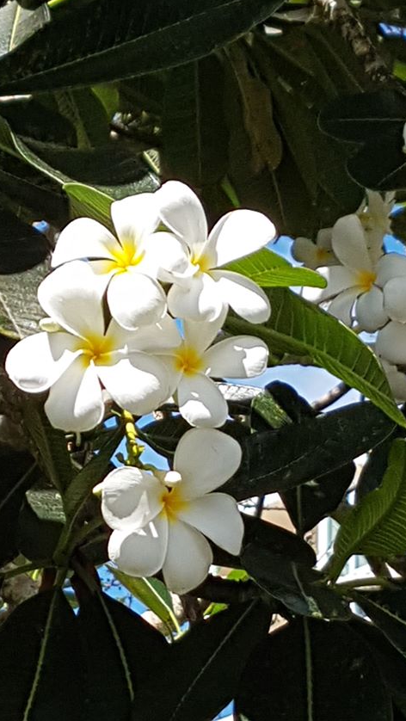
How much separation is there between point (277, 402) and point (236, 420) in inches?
3.6

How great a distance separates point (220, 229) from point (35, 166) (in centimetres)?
15

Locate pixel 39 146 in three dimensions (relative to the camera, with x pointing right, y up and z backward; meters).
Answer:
(-0.11, 0.15, -0.69)

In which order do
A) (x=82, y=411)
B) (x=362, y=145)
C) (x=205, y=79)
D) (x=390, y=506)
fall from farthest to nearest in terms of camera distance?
(x=205, y=79) → (x=362, y=145) → (x=390, y=506) → (x=82, y=411)

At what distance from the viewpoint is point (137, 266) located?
1.69 feet

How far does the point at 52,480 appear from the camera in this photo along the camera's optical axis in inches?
28.2

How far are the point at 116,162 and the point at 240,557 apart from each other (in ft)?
0.92

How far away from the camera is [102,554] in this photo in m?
0.83

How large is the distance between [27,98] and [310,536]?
1.18 metres

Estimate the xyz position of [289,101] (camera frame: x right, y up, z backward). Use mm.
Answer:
(94, 280, -1070)

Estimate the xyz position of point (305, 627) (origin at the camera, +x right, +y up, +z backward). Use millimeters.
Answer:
(77, -199, -738)

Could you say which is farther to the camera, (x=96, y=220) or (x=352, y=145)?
(x=352, y=145)

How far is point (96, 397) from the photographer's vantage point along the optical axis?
0.49 metres

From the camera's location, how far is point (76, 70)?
68 centimetres

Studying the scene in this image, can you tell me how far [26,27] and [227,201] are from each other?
1.22ft

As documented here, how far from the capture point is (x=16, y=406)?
67 cm

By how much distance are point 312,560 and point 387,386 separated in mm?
206

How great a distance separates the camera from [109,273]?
1.72 feet

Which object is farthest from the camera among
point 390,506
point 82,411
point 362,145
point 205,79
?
point 205,79

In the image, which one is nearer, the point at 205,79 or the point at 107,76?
the point at 107,76

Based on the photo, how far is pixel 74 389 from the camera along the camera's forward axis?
493mm

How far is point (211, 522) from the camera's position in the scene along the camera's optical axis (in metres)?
0.55

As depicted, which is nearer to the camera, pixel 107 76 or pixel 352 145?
pixel 107 76
